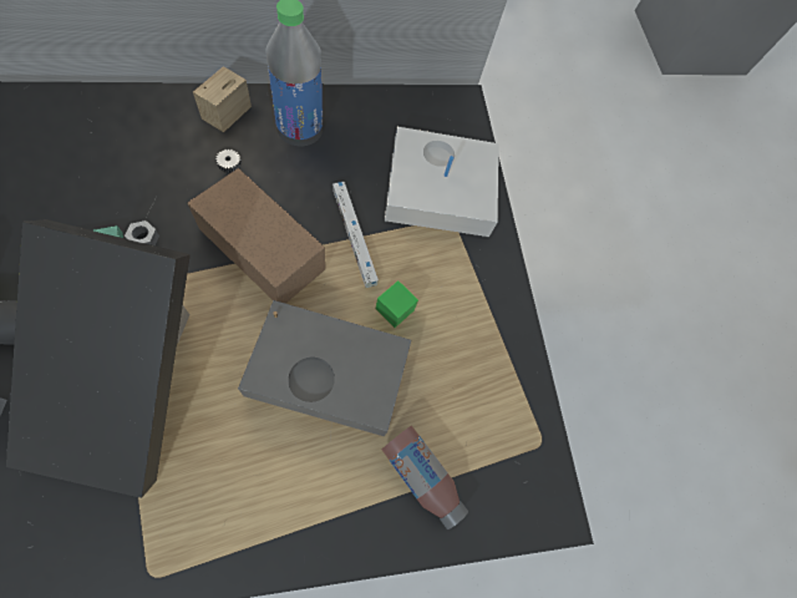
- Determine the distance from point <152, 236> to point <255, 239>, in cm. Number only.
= 14.7
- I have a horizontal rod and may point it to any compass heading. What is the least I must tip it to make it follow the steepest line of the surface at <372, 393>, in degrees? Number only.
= 0
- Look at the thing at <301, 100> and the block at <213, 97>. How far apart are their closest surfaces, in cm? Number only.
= 4.9
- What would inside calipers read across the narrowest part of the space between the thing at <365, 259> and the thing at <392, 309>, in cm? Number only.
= 2.3
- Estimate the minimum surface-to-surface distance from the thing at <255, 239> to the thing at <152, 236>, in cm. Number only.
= 5.1
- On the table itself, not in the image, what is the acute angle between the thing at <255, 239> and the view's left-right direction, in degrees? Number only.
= 43
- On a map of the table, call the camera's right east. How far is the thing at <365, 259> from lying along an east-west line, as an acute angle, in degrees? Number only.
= 71
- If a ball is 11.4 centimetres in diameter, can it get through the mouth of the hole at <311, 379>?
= No
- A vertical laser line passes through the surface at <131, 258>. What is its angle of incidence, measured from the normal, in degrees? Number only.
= 37
